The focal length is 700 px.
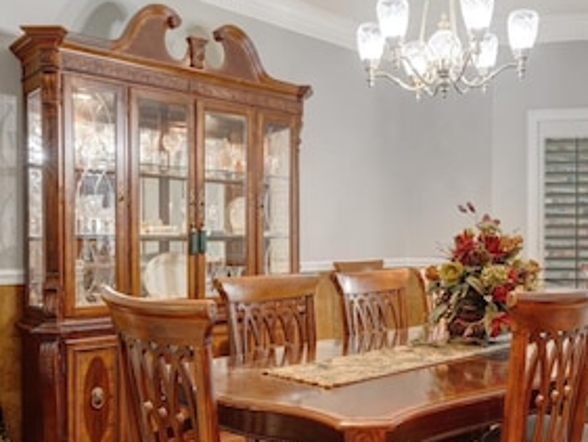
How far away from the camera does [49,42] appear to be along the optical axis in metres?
3.35

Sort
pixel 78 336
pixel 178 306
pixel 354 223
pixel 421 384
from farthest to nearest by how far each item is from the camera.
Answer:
1. pixel 354 223
2. pixel 78 336
3. pixel 421 384
4. pixel 178 306

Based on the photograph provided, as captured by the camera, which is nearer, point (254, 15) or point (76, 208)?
point (76, 208)

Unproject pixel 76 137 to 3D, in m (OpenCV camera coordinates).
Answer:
(-1.01, -0.38, 3.48)

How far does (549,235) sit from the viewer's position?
5.00 metres

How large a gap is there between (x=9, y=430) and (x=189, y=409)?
2247mm

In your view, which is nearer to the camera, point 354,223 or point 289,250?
point 289,250

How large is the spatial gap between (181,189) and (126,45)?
759mm

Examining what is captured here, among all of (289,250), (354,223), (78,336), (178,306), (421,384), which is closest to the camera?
(178,306)

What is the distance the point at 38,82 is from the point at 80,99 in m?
0.19

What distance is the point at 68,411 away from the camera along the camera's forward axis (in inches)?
129

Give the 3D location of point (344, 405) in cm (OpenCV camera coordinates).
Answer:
(13, 46, 172)

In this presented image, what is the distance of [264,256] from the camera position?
4.23 meters

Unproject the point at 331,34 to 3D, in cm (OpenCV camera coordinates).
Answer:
(29, -132, 517)

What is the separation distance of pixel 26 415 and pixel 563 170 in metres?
3.83

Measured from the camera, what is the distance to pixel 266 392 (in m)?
1.86

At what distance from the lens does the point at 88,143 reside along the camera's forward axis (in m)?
3.53

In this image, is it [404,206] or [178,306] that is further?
[404,206]

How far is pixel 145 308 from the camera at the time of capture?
162cm

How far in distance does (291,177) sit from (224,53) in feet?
2.68

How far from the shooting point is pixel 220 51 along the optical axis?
4513 millimetres

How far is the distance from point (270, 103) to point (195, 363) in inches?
114

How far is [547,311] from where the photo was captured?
5.48ft
